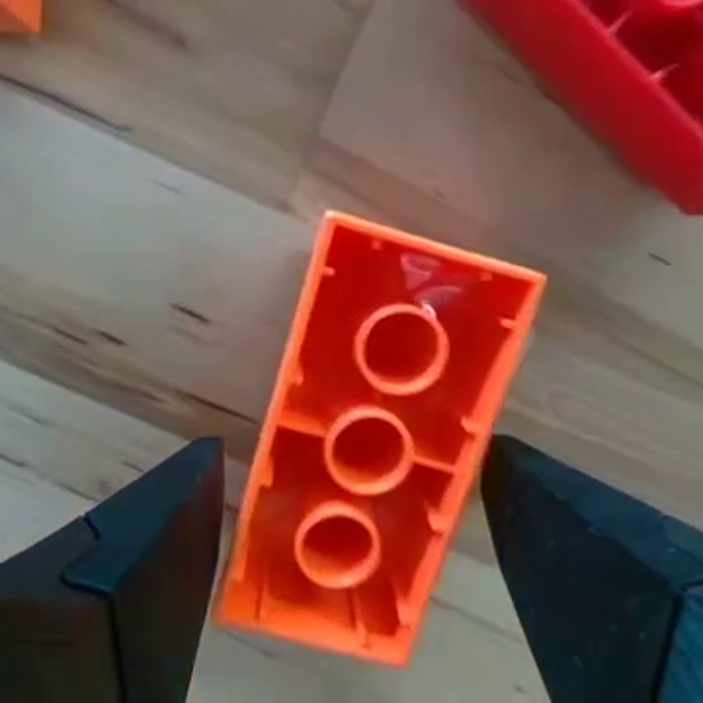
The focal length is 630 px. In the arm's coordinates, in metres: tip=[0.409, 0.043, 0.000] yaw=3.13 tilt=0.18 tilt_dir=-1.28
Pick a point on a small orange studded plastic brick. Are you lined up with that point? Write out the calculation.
Small orange studded plastic brick: pixel (383, 459)
Going straight down, the gripper lands at: (363, 460)
Error right in the picture ≈ 0.002 m
Error up in the picture ≈ 0.004 m
Picture right, in the arm's axes = (cos(yaw), sin(yaw)) = (cos(3.13), sin(3.13)) = (-1.000, 0.012)
Picture up, in the arm's axes = (-sin(yaw), cos(yaw)) = (-0.012, -1.000)
Move = error right × picture right + error up × picture up = 0.002 × (-1.000, 0.012) + 0.004 × (-0.012, -1.000) = (-0.002, -0.004) m
Target = tip + move = (0.409, 0.043) + (-0.002, -0.004) = (0.407, 0.039) m
Distance to move = √((-0.002)² + (-0.004)²) = 0.004 m
Lined up (within 0.02 m)? 0.004 < 0.02, so yes
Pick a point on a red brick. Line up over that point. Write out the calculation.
Red brick: pixel (680, 88)
Going straight down, the gripper lands at: (363, 460)
Error right in the picture ≈ 0.042 m
Error up in the picture ≈ 0.058 m
Picture right, in the arm's axes = (cos(yaw), sin(yaw)) = (cos(3.13), sin(3.13)) = (-1.000, 0.012)
Picture up, in the arm's axes = (-sin(yaw), cos(yaw)) = (-0.012, -1.000)
Move = error right × picture right + error up × picture up = 0.042 × (-1.000, 0.012) + 0.058 × (-0.012, -1.000) = (-0.043, -0.057) m
Target = tip + move = (0.409, 0.043) + (-0.043, -0.057) = (0.366, -0.014) m
Distance to move = √((-0.043)² + (-0.057)²) = 0.071 m
Lined up already (within 0.02 m)? 0.071 ≥ 0.02, so no
